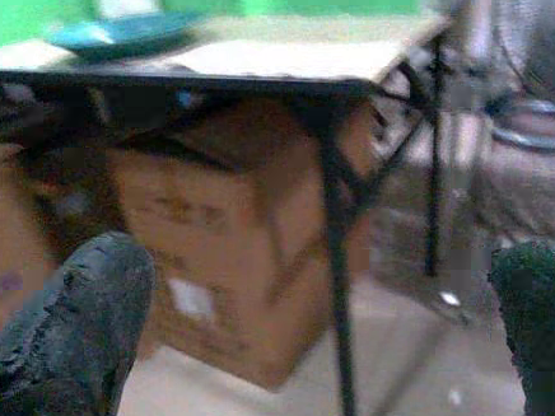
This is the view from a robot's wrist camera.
Operator: What is the depth value of pixel (514,194)?
Robot: Around 90.2cm.
Operator: Depth check: which is nearer the camera, pixel (200,372) or pixel (15,68)?
Robot: Pixel (15,68).
Operator: Say which is more distant from the camera: pixel (385,393) or pixel (371,10).
Robot: Pixel (385,393).
Operator: Tell me how far into the scene pixel (93,387) sits, measured from the camera.
Robot: Around 7.2cm.
Operator: What's the distance from my viewpoint to pixel (218,347)?
Robot: Around 103.5cm.
